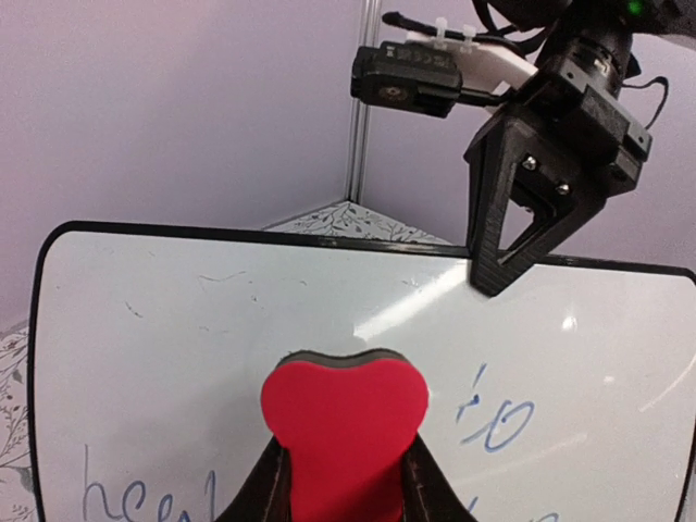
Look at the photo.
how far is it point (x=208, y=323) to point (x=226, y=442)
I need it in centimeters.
5.7 cm
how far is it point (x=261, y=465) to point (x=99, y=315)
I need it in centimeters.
13.8 cm
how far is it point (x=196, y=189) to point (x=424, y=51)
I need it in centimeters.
51.7 cm
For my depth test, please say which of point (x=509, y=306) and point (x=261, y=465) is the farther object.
point (x=509, y=306)
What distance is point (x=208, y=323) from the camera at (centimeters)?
16.2 cm
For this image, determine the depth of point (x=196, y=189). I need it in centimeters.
58.7 cm
